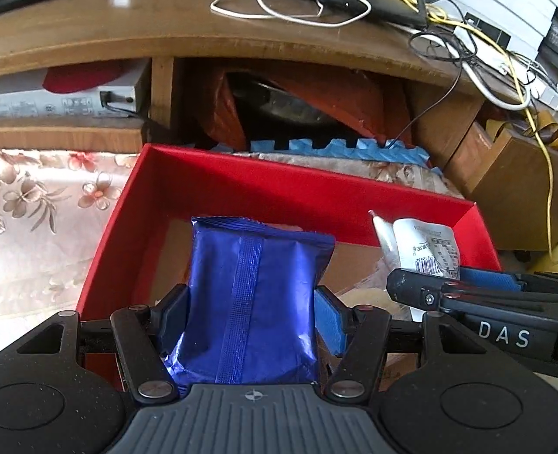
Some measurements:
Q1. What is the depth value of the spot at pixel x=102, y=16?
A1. 0.227 meters.

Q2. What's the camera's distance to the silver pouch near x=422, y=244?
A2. 0.177 meters.

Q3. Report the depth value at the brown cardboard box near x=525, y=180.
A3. 0.379 meters.

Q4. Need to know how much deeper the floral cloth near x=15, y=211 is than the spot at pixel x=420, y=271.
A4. 0.052 meters.

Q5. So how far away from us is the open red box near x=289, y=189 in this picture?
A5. 0.244 meters.

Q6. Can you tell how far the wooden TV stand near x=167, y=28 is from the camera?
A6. 0.219 meters.

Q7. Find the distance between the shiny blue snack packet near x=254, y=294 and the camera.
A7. 0.143 meters.

